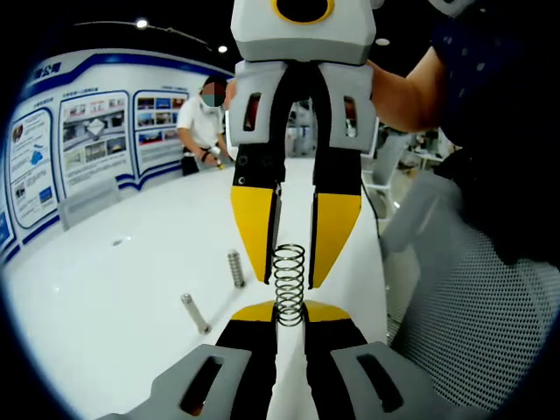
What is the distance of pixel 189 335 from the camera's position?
160 millimetres

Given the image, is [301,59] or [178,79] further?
[178,79]

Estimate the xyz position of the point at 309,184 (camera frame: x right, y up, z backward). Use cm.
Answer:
(10.1, 12.6, -75.7)

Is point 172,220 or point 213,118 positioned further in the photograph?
point 213,118

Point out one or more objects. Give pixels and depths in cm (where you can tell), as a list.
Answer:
- spring [289, 280]
- bare pin [194, 311]: 15.1 cm
- mesh chair [472, 298]
- person [206, 122]: 131.6 cm

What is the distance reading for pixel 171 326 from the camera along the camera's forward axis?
165mm

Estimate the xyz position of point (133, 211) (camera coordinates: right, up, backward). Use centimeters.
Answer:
(-60.3, 1.3, -55.8)

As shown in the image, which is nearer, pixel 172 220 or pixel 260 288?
pixel 260 288

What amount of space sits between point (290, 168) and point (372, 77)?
106.8cm

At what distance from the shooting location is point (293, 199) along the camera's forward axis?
574 millimetres

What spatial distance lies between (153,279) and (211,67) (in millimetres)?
3439

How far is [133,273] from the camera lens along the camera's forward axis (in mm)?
245

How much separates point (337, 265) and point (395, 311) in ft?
0.398

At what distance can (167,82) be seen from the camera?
162.6 cm

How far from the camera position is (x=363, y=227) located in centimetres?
39.3

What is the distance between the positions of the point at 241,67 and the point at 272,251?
4.35 inches

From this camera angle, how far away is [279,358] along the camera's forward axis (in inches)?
5.66

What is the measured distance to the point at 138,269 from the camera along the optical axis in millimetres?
256
